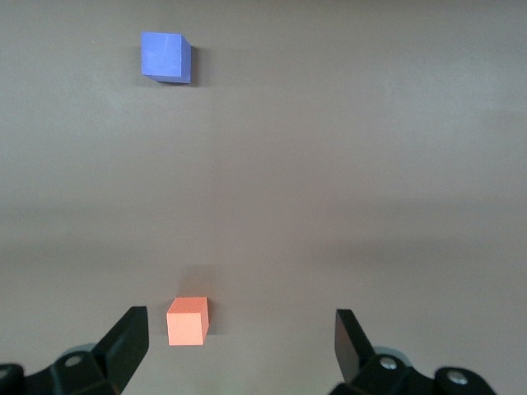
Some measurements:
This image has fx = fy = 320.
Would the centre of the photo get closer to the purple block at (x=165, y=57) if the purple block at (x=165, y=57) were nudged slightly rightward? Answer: Yes
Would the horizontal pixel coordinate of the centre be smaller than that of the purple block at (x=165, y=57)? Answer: No
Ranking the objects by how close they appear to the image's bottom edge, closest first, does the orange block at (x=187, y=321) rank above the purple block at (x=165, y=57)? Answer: Yes
